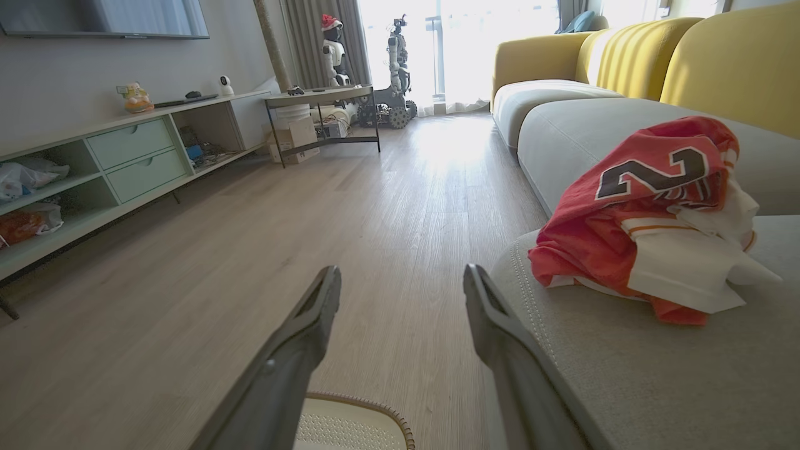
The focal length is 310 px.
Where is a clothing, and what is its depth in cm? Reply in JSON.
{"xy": [645, 236], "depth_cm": 26.3}
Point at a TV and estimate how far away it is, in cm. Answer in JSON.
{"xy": [140, 19], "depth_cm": 178.3}
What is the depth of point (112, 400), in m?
0.70
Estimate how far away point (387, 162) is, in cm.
218.5
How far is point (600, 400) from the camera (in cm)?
24.4
